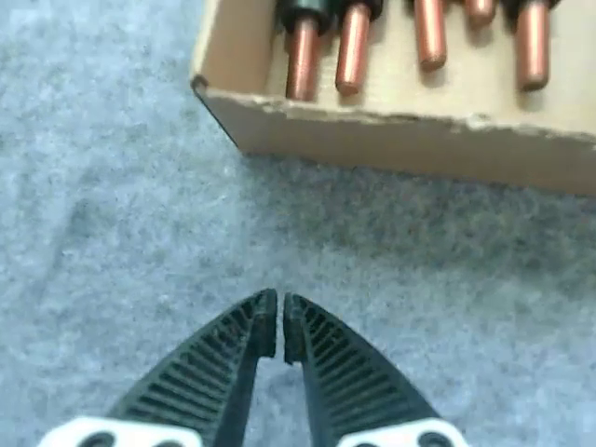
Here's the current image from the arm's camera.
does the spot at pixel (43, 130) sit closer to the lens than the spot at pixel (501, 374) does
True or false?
False
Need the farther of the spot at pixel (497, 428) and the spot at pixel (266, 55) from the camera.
spot at pixel (266, 55)
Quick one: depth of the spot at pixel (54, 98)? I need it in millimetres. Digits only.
164
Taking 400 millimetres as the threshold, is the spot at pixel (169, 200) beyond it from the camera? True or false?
False
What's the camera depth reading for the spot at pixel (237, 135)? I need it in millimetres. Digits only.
134
